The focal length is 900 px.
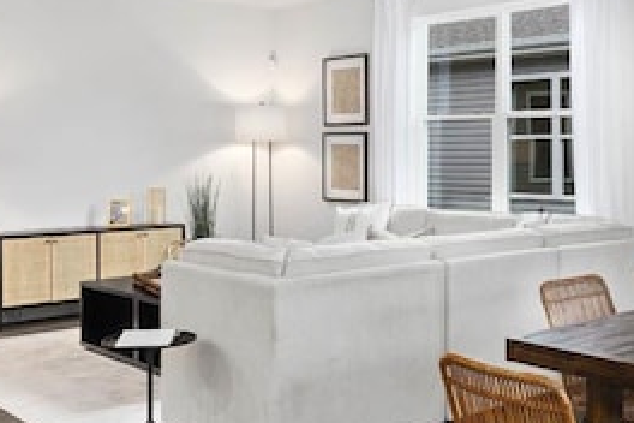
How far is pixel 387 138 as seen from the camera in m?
7.35

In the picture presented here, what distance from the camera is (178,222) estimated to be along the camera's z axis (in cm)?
846

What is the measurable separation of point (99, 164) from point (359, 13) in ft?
8.55

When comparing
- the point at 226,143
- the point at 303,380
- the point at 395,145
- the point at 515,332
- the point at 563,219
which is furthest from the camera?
the point at 226,143

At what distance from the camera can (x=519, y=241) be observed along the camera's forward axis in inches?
188

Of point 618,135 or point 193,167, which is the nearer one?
point 618,135

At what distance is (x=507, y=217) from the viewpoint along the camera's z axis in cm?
597

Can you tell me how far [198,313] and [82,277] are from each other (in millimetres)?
3572

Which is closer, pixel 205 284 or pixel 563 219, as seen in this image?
pixel 205 284

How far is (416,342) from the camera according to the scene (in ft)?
13.7

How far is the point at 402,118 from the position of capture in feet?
23.9

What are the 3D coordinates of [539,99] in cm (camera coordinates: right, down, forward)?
(164, -82, 641)

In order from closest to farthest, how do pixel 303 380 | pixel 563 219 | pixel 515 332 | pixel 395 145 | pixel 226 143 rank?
1. pixel 303 380
2. pixel 515 332
3. pixel 563 219
4. pixel 395 145
5. pixel 226 143

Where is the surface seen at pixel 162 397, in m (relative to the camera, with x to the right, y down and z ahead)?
(-0.73, 0.89, 4.54)

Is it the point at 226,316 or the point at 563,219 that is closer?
the point at 226,316

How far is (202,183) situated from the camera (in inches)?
339

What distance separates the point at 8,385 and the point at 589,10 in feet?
13.9

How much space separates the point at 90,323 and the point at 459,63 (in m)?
3.34

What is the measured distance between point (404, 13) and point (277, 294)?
4.16 meters

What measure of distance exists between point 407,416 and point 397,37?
3.91 meters

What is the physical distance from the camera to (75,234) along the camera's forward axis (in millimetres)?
7446

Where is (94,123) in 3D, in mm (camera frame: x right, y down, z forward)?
(-1890, -772, 7987)

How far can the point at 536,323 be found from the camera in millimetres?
4750
